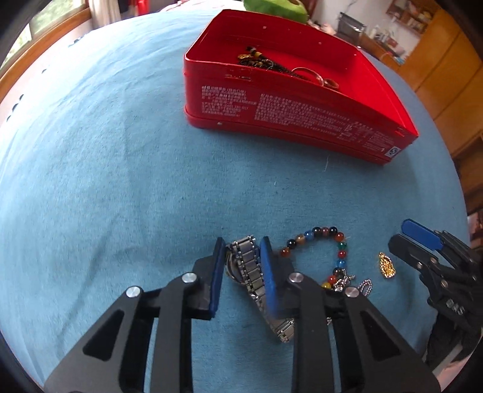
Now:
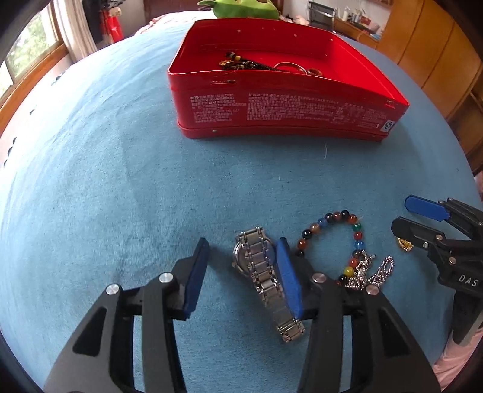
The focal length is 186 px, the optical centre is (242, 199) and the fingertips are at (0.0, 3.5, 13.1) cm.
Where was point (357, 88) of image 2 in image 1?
[370, 109]
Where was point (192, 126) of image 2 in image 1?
[199, 115]
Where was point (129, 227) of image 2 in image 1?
[118, 206]
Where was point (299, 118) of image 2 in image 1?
[306, 128]
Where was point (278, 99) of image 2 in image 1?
[290, 105]
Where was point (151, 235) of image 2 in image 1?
[139, 217]
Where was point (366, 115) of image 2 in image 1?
[374, 137]
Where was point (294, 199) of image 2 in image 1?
[286, 206]
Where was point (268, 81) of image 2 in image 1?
[282, 85]
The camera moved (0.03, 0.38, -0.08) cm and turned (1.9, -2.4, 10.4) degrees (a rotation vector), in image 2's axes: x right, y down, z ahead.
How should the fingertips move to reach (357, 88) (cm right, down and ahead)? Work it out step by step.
Match in image 1: (370, 109)
Lens distortion: too large to triangulate
Depth ≈ 11.4 cm
Right of the camera ≈ 9.8 cm
Down from the camera ≈ -9.3 cm
Offset = (right, down, depth) - fingertips = (9.8, -9.3, 11.4) - (0.0, 3.5, 13.1) = (9.8, -12.8, -1.7) cm
Between the fingers? no
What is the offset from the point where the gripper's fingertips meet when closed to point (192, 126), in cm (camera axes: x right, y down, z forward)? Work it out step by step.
Match in image 1: (199, 115)
Lens distortion: small
Without the rotation = (199, 115) rotated by (-1.9, 2.4, -10.4) degrees = (194, 131)
Disparity in y = 131 - 126 = 5 px, too small to triangulate
Depth ≈ 14.7 cm
Right of the camera ≈ -4.3 cm
Down from the camera ≈ -6.2 cm
Offset = (right, down, depth) - fingertips = (-4.3, -6.2, 14.7) - (0.0, 3.5, 13.1) = (-4.3, -9.7, 1.6) cm
Between the fingers? no
